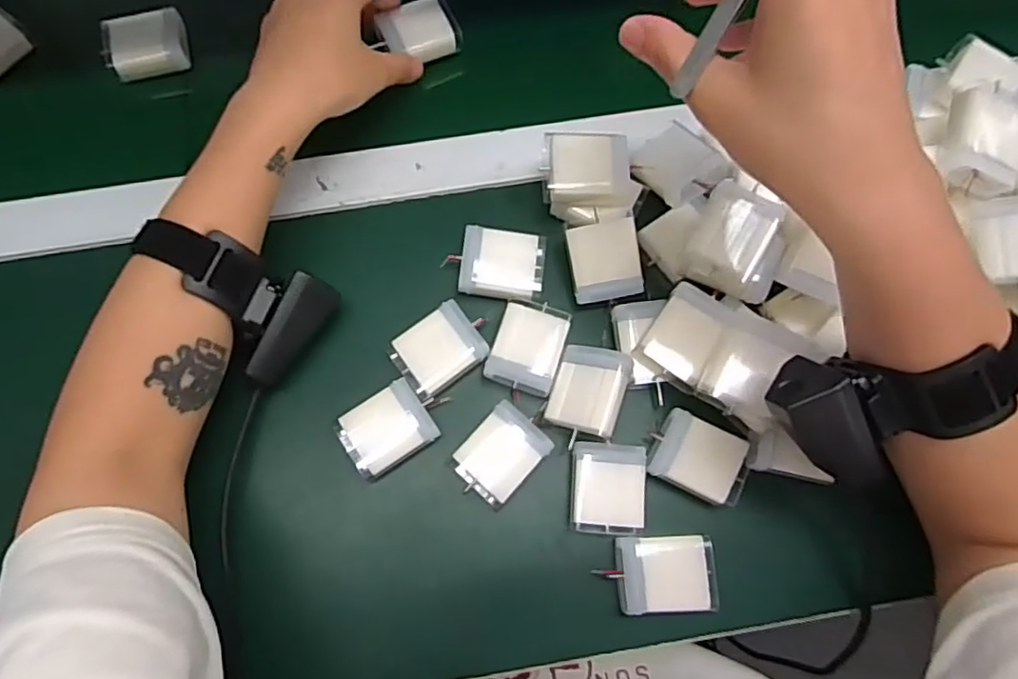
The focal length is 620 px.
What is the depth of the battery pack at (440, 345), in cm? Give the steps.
Endpoints: (403, 376), (473, 324)
Physical span: about 5.3 cm
Span in pixels = sqrt((473 - 403)^2 + (376 - 324)^2) = 87 px
Distance = focal length * physical span / span in pixels = 620 * 5.3 / 87 = 37.8 cm
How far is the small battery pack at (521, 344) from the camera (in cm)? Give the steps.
Endpoints: (539, 309), (513, 389)
Physical span: about 5.1 cm
Span in pixels = sqrt((539 - 513)^2 + (389 - 309)^2) = 84 px
Distance = focal length * physical span / span in pixels = 620 * 5.1 / 84 = 37.6 cm
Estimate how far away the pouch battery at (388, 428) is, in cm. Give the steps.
Endpoints: (347, 454), (423, 404)
Physical span: about 5.4 cm
Span in pixels = sqrt((423 - 347)^2 + (454 - 404)^2) = 91 px
Distance = focal length * physical span / span in pixels = 620 * 5.4 / 91 = 36.8 cm
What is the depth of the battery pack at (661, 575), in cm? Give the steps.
Endpoints: (591, 573), (712, 566)
Physical span: about 6.9 cm
Span in pixels = sqrt((712 - 591)^2 + (573 - 566)^2) = 121 px
Distance = focal length * physical span / span in pixels = 620 * 6.9 / 121 = 35.4 cm
